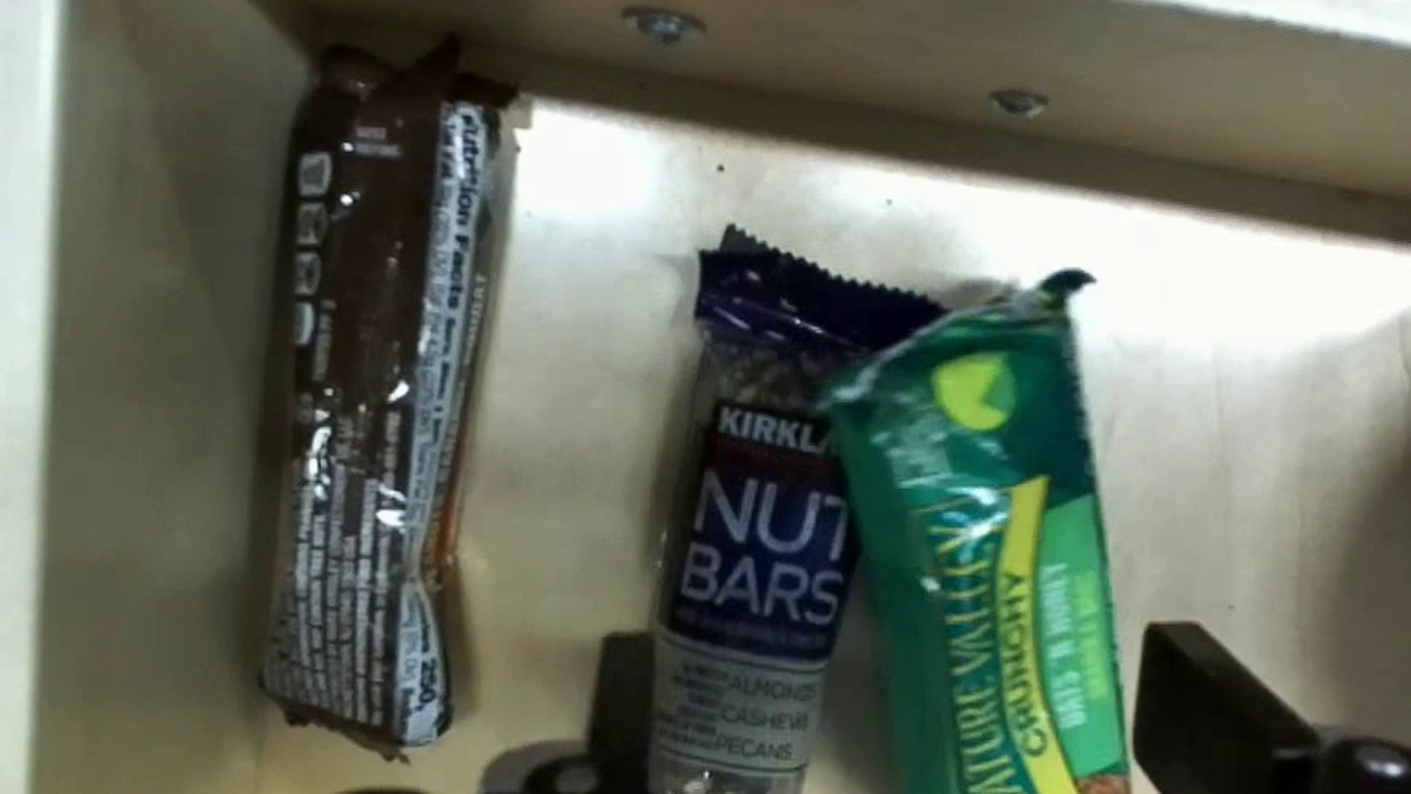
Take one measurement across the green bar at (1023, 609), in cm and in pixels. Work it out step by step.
True size ≈ 4.2 cm
Edge pixels: (877, 622), (1112, 602)
Size in pixels = √((1112 − 877)² + (622 − 602)²) = 236 px
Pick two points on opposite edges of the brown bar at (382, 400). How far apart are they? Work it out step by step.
True size ≈ 12.1 cm
Edge pixels: (347, 732), (418, 63)
Size in pixels = √((418 − 347)² + (732 − 63)²) = 673 px
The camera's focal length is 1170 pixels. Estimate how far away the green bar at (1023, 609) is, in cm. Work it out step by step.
Distance from the camera = focal length × true size ÷ size in pixels = 1170 × 4.2 ÷ 236 = 20.8 cm
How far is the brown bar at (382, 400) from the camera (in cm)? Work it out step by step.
Distance from the camera = focal length × true size ÷ size in pixels = 1170 × 12.1 ÷ 673 = 21.0 cm
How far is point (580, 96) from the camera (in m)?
0.220
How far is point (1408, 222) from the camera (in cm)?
22.2
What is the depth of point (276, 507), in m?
0.222
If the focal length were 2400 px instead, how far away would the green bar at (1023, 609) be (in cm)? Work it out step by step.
Distance from the camera = focal length × true size ÷ size in pixels = 2400 × 4.2 ÷ 236 = 42.7 cm
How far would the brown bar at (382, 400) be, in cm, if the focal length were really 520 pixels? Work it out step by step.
Distance from the camera = focal length × true size ÷ size in pixels = 520 × 12.1 ÷ 673 = 9.3 cm
